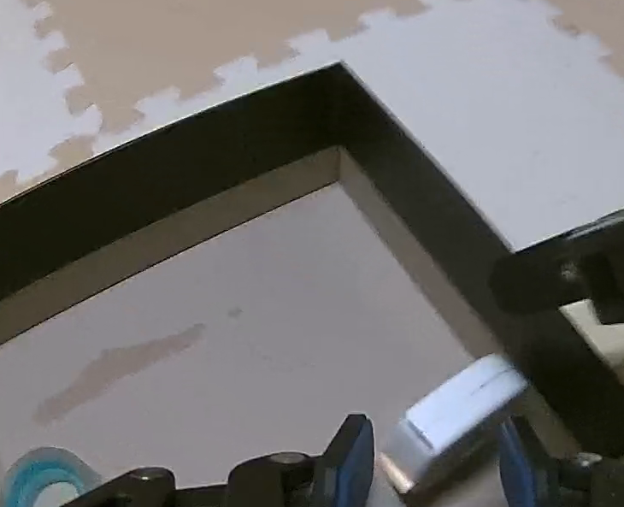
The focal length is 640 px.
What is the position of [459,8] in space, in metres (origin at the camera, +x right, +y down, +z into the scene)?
(0.089, -0.158, 0.379)

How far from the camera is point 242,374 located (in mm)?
238

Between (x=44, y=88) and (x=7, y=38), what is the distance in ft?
0.261

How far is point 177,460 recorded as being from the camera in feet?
0.720

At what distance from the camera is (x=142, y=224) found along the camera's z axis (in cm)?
25.0

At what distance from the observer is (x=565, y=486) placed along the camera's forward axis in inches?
3.87

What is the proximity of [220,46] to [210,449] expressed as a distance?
9.31 inches

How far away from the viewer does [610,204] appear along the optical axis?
0.283 m

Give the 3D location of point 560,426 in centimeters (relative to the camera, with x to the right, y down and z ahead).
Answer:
(8.1, 5.8, 19.4)

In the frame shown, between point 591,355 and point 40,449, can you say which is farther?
point 40,449

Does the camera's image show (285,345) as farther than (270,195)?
No

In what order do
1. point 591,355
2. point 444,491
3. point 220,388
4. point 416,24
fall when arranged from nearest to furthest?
point 591,355, point 444,491, point 220,388, point 416,24

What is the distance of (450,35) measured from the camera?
14.22 inches

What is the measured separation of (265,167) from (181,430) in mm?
110

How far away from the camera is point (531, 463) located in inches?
4.27

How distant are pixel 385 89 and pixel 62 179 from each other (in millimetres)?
184

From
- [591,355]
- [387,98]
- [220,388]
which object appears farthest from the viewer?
[387,98]

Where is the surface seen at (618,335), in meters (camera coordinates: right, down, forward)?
(0.126, 0.034, 0.241)

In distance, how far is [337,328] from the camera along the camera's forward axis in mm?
247

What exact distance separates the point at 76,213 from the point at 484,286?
15.1 cm

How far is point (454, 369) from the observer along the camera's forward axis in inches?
9.23

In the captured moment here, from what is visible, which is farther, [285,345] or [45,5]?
[45,5]

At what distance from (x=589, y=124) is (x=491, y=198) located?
0.085 metres
